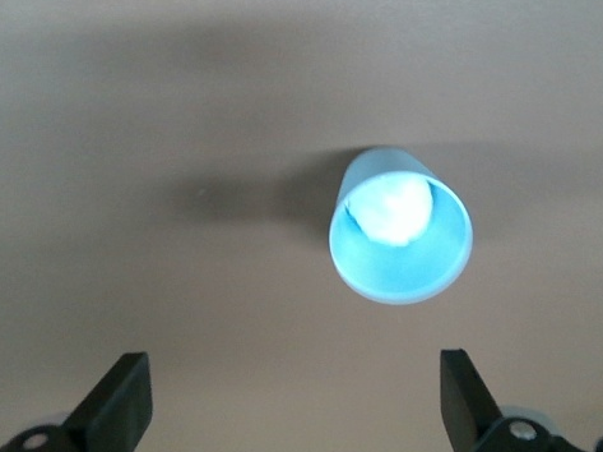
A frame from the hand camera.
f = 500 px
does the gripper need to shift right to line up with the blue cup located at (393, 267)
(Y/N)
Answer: Y
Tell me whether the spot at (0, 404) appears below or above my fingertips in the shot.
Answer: In the shot, the spot at (0, 404) is below the fingertips.
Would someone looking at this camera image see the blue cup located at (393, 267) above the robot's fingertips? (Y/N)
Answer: Y.
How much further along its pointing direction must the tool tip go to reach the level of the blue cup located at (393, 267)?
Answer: That'd be 6 inches.
